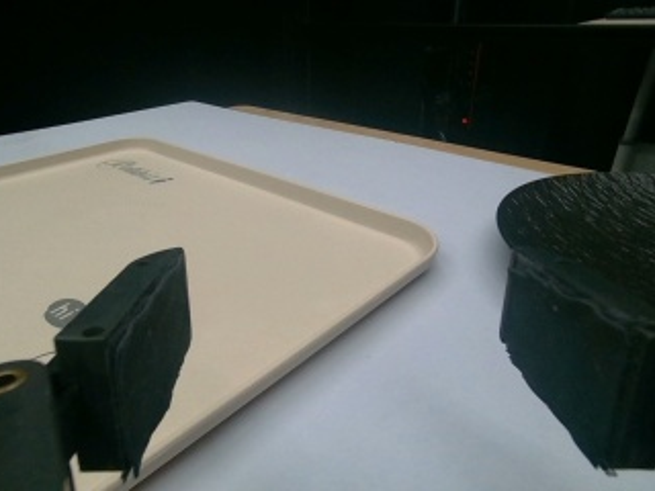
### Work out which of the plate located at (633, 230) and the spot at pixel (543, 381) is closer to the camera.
the spot at pixel (543, 381)

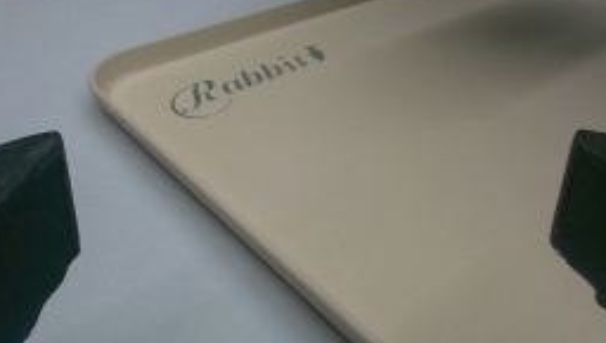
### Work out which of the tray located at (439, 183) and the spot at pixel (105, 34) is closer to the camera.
the tray located at (439, 183)

